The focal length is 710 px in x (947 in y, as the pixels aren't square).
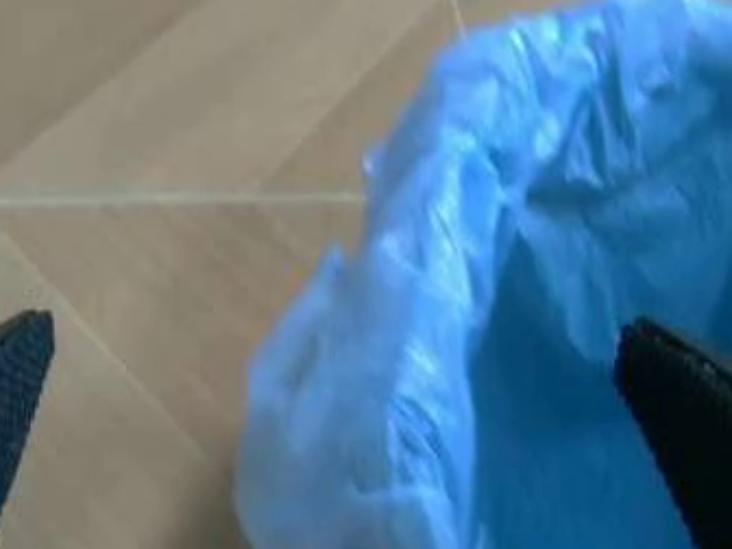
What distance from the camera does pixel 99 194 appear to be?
1.624 ft

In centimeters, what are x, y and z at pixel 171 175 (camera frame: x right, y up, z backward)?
(-14.6, 5.5, -51.6)

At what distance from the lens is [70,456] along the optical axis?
1.313ft

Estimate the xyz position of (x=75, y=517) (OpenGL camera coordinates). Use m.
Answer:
(-0.168, -0.105, -0.384)

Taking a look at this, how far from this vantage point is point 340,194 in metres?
0.54

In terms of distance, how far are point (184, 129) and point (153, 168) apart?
0.04 m

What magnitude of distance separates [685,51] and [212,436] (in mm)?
294

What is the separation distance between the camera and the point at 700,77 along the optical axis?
0.843 ft

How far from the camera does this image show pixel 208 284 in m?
0.48

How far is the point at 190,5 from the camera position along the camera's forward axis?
0.61 meters

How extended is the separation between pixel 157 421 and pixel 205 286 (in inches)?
3.32

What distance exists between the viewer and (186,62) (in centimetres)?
57.4

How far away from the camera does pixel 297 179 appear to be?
1.754ft

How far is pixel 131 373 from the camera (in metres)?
0.43

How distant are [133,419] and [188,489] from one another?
50mm

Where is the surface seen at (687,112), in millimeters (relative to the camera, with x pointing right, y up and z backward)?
(110, 42, -262)
